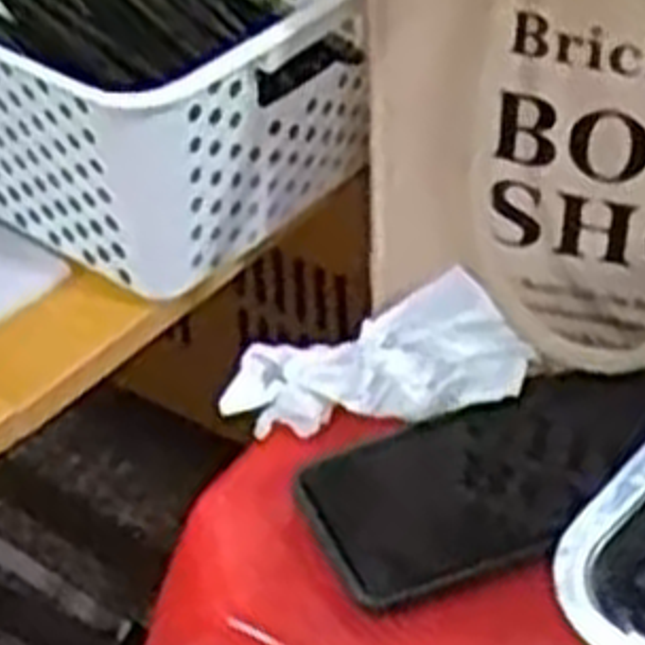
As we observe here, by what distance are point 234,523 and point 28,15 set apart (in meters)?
0.276

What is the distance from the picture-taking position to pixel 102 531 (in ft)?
4.313

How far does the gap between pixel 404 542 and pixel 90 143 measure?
280 mm

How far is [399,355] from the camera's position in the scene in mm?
686

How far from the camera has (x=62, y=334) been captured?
0.679 m

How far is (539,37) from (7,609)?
722mm

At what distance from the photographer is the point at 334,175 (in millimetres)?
727

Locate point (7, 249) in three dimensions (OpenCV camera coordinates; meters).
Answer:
(-0.145, -0.034, 0.736)

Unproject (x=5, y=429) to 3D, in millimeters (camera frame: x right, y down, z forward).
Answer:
(-129, 43, 645)

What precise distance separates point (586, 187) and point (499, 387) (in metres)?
0.086

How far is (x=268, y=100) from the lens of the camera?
664 millimetres

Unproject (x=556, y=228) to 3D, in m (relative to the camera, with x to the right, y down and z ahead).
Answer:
(0.093, -0.037, 0.657)

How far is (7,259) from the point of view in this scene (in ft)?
2.390

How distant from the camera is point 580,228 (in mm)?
653

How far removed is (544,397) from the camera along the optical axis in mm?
736

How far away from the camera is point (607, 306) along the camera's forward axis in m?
0.673

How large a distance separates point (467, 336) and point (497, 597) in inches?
5.31

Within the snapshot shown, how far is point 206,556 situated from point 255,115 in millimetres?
182
